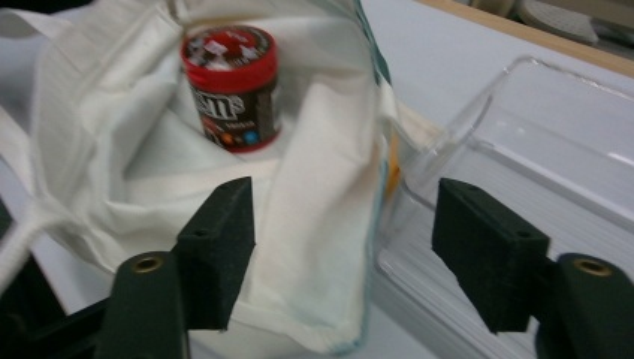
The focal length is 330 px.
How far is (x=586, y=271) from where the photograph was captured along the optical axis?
61mm

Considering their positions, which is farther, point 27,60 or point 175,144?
point 27,60

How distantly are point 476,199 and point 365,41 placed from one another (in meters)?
0.160

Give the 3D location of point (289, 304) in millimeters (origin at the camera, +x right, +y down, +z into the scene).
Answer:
(-14, 66, 170)

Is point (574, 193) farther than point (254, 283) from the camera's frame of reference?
Yes

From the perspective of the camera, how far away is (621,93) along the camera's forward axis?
31.8cm

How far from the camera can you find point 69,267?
193mm

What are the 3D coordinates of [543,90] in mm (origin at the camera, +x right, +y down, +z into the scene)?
(226, -88, 321)

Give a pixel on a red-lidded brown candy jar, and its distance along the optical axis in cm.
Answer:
(234,84), 20.7 cm

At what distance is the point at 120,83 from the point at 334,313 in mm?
245

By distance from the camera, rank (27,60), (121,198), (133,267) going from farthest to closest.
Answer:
(27,60)
(121,198)
(133,267)

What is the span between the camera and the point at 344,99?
0.220 m

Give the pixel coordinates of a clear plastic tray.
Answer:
(525, 150)

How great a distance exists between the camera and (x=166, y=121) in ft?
0.849

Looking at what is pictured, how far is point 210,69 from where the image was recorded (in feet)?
0.657

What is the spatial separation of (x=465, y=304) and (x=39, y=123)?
0.274m

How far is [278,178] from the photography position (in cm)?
18.0

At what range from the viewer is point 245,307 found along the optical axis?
0.550 ft

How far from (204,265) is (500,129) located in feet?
0.947
